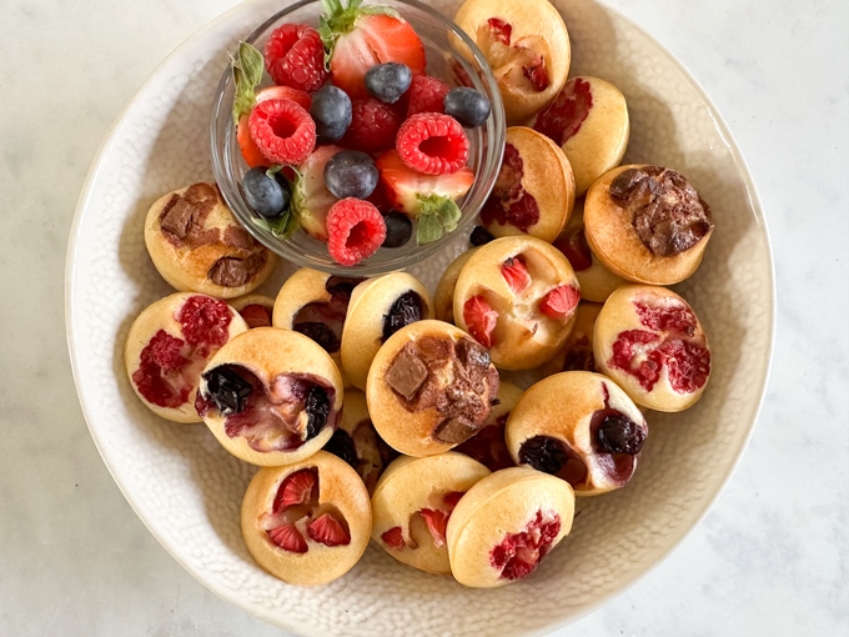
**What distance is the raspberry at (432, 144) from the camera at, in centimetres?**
40.9 centimetres, roughly.

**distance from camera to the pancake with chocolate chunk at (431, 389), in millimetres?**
The depth is 395 millimetres.

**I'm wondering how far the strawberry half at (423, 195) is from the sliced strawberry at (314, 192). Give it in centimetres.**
3.6 centimetres

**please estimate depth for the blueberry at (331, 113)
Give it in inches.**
About 15.9 inches from the camera.

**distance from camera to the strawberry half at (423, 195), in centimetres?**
Looks like 41.3 centimetres.

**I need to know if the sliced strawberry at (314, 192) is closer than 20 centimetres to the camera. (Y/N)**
N.

